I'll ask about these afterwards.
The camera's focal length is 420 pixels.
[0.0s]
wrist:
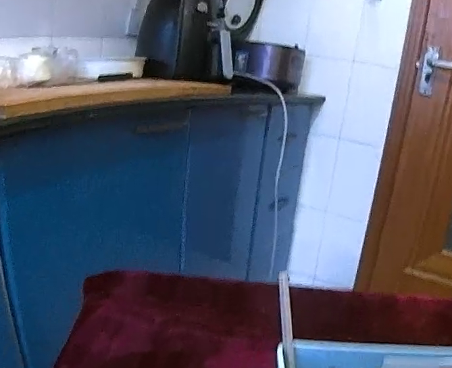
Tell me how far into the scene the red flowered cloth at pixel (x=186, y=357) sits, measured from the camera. Around 37 cm.
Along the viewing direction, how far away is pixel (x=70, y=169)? Around 63 cm.
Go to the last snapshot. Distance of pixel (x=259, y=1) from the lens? Around 152 cm.
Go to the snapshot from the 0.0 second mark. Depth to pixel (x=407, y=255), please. Around 143 cm.
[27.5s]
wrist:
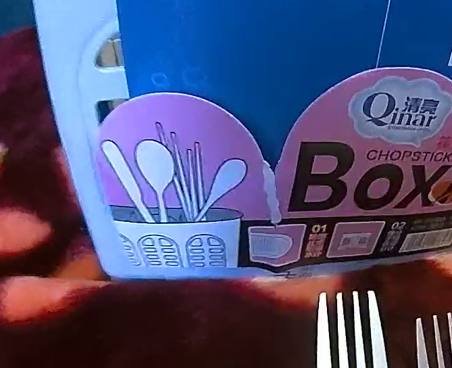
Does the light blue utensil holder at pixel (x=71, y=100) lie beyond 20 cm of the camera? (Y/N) N.
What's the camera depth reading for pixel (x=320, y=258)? Around 14 cm.
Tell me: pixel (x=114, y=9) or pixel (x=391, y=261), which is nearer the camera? Pixel (x=114, y=9).
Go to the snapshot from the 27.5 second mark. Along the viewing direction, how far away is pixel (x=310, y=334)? Around 13 cm.
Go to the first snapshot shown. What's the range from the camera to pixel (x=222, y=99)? Around 94 cm.
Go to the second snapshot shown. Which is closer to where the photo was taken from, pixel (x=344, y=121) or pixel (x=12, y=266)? Pixel (x=344, y=121).
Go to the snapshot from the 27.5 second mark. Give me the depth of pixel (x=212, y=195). Around 12 cm.
